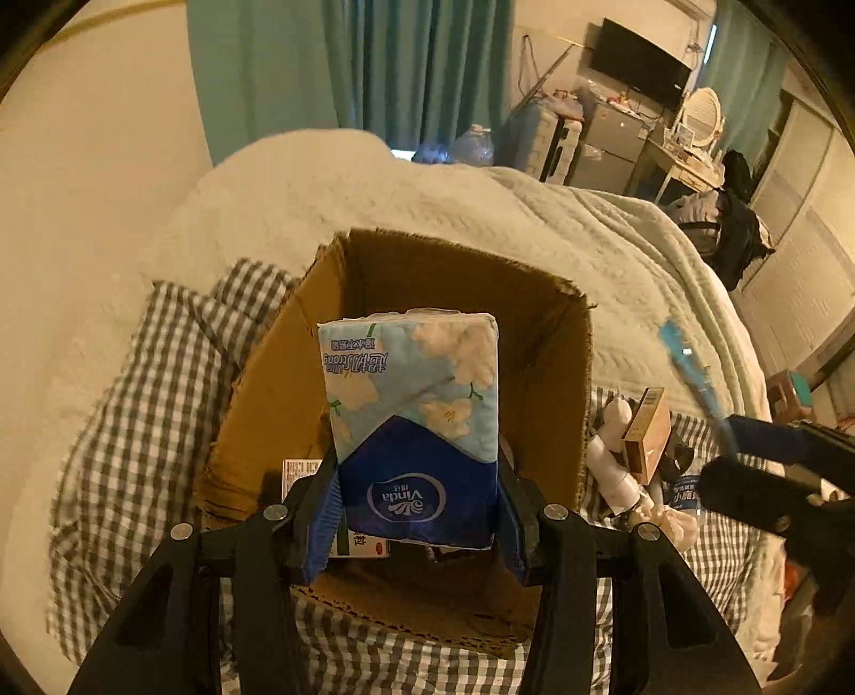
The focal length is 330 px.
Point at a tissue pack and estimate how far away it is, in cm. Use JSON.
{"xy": [411, 382], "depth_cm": 8.5}
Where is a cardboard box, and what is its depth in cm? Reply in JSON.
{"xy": [648, 433], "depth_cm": 29.2}
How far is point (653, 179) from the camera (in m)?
1.50
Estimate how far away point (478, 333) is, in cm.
8.3
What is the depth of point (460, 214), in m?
0.51
